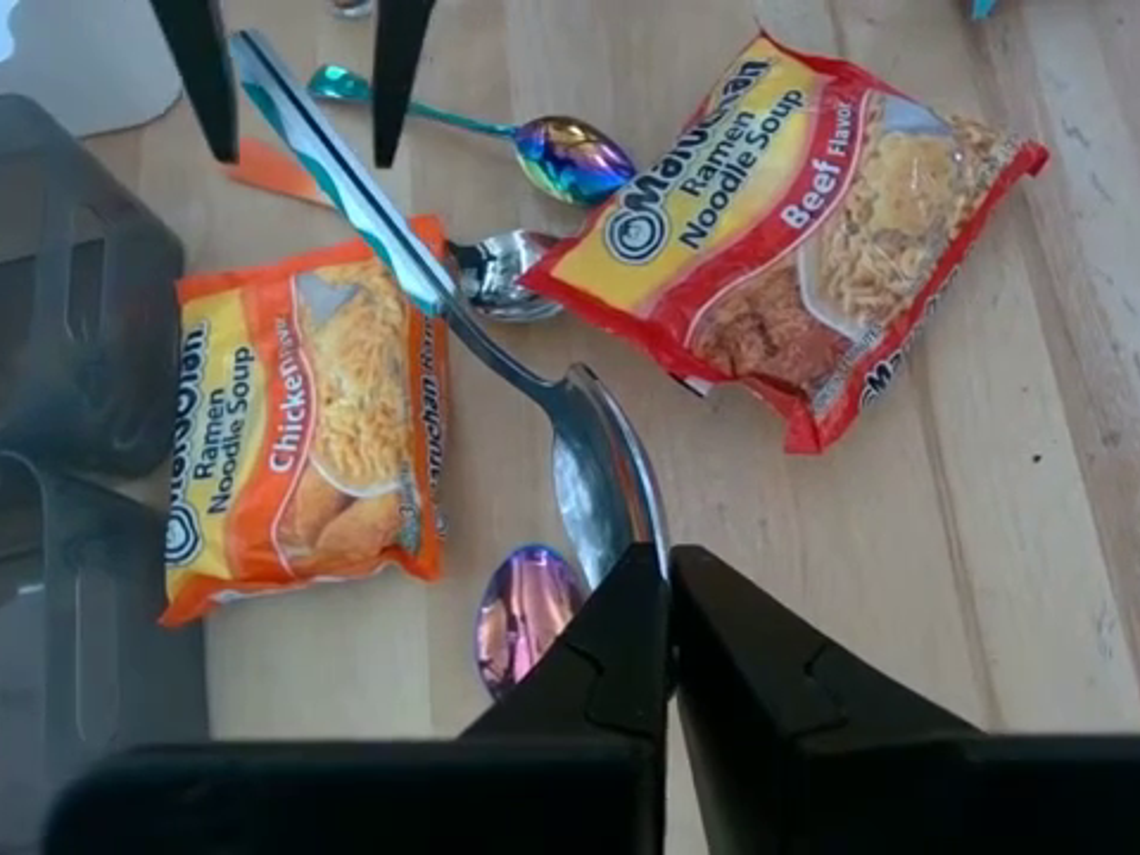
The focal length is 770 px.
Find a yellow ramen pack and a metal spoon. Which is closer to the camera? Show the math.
Yellow ramen pack: at (309, 407), depth ≈ 27.9 cm
Metal spoon: at (578, 167), depth ≈ 30.9 cm
Comparison: 27.9 < 30.9
Closer: yellow ramen pack
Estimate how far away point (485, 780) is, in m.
0.035
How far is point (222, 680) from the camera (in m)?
0.297
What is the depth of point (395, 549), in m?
0.260
